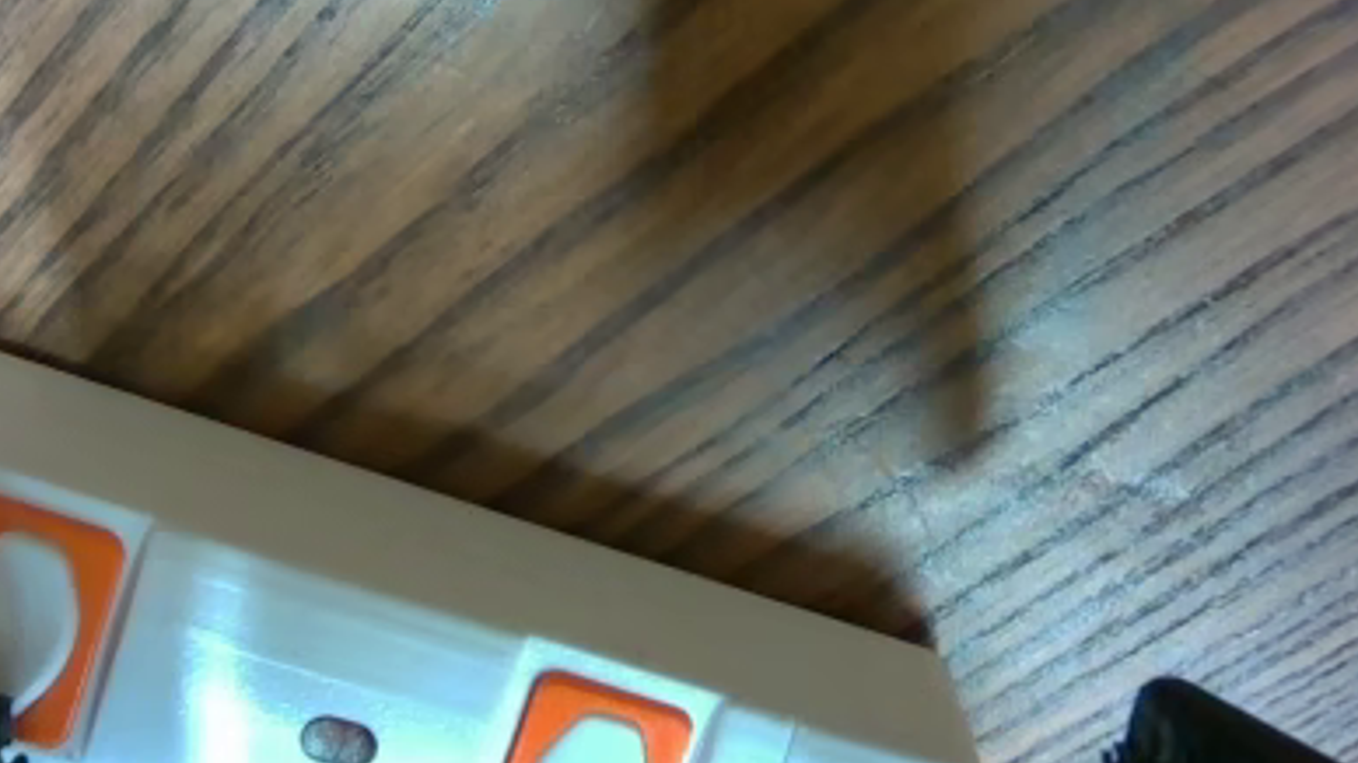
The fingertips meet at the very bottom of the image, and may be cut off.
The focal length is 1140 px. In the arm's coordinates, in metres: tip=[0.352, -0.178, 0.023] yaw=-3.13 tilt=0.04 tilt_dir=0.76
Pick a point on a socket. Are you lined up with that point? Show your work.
Socket: pixel (271, 610)
Where the gripper would land: (580, 588)
Offset right in the image ≈ -0.028 m
Offset up in the image ≈ 0.001 m
Image right, in the arm's axes = (cos(yaw), sin(yaw)) = (cos(-3.13), sin(-3.13)) = (-1.000, -0.012)
Image up, in the arm's axes = (-sin(yaw), cos(yaw)) = (0.012, -1.000)
Move = offset right × image right + offset up × image up = -0.028 × (-1.000, -0.012) + 0.001 × (0.012, -1.000) = (0.028, -0.001) m
Goal = tip + move = (0.352, -0.178) + (0.028, -0.001) = (0.380, -0.179) m
Distance to move = √(0.028² + (-0.001)²) = 0.028 m
Lined up (within 0.02 m)? 0.028 ≥ 0.02, so no
